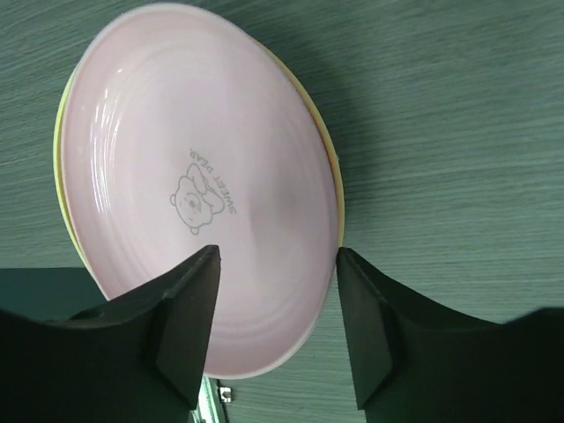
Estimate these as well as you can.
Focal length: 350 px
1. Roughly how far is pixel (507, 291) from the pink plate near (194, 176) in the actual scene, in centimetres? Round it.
Around 18 cm.
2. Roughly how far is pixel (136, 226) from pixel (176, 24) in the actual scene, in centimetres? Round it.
Around 12 cm.
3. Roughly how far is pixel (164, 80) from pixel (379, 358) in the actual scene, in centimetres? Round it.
Around 16 cm.
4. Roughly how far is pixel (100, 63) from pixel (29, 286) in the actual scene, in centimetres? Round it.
Around 25 cm.
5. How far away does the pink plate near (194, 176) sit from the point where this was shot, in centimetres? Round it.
The camera is 19 cm from the pink plate near (194, 176).
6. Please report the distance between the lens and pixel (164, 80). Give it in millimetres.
I'd say 177 mm.
